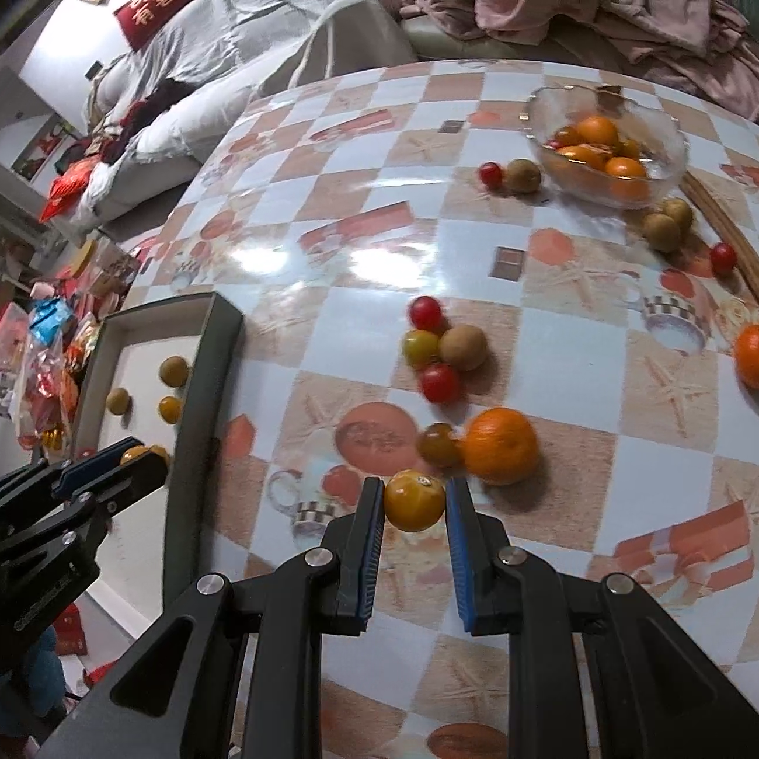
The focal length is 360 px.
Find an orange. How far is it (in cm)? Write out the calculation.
Location: (501, 444)
Endpoints: (493, 408), (506, 484)
Apparent size = sqrt((506 - 493)^2 + (484 - 408)^2) = 77 px
Actual size: about 3.6 cm
Distance from the camera = focal length * actual size / apparent size = 360 * 3.6 / 77 = 16.8 cm
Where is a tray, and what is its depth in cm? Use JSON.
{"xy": [147, 560], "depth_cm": 22.2}
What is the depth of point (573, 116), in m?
0.209
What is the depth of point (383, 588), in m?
0.181
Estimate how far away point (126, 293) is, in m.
0.632
